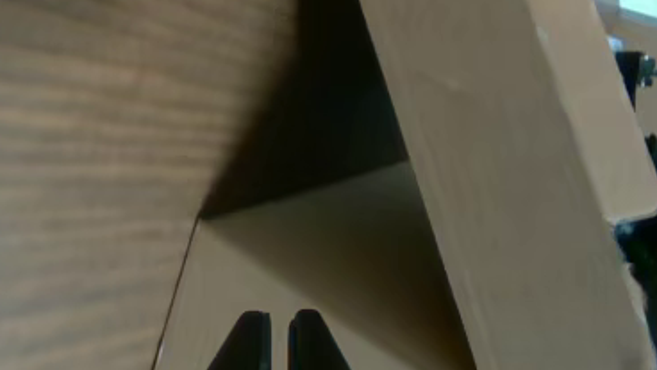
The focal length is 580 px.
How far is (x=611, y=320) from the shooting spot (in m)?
0.13

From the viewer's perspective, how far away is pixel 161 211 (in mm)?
166

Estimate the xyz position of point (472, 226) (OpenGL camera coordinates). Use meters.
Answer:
(0.032, -0.009, -0.135)

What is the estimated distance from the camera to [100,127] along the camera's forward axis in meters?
0.13

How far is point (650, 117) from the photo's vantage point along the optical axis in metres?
0.85

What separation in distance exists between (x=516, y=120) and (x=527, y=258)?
0.100 ft

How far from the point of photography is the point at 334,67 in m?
0.22

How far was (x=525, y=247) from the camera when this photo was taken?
13.3cm

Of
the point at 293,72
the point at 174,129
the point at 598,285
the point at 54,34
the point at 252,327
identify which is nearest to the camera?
the point at 252,327

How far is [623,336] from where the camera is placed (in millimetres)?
131

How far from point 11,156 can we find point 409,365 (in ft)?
0.33

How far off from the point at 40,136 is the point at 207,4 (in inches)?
2.10

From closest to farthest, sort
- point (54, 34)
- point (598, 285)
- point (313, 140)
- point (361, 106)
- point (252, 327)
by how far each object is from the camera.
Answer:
point (252, 327), point (54, 34), point (598, 285), point (313, 140), point (361, 106)

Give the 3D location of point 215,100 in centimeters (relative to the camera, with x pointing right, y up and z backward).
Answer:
(-3.3, 2.4, -16.4)

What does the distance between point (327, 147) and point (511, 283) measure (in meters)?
0.12

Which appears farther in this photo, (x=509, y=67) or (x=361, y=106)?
(x=361, y=106)

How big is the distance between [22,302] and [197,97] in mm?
68

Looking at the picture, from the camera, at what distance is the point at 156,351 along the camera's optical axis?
200 millimetres

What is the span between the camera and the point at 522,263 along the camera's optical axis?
0.13 m

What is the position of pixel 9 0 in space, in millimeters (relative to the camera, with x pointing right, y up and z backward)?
(-58, 33, -98)

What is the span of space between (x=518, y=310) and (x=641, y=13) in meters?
0.82

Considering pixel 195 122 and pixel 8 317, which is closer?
pixel 8 317

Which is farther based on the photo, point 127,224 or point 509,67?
point 127,224
